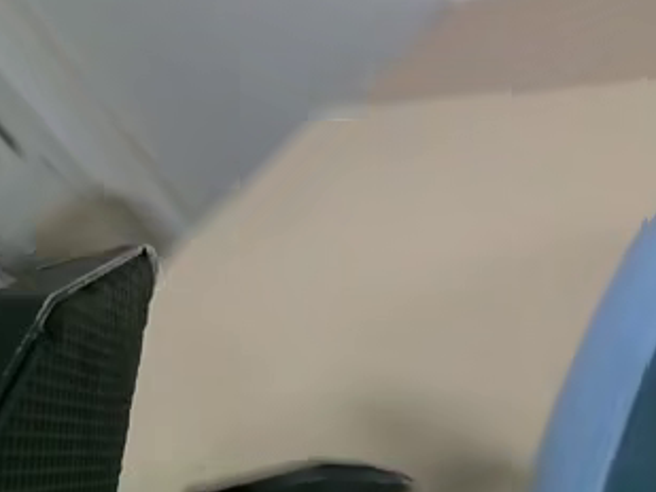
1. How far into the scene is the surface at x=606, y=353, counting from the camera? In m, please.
The surface at x=606, y=353 sits 0.09 m from the camera.
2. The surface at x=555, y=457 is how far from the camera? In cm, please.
Along the camera's viewing axis, the surface at x=555, y=457 is 9 cm out.
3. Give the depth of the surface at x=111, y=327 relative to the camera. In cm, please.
The distance from the camera to the surface at x=111, y=327 is 9 cm.
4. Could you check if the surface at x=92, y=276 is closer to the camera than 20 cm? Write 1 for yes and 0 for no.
1
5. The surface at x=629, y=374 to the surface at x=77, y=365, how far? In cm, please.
The distance from the surface at x=629, y=374 to the surface at x=77, y=365 is 6 cm.
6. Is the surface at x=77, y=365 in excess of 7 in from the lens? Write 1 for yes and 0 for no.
0
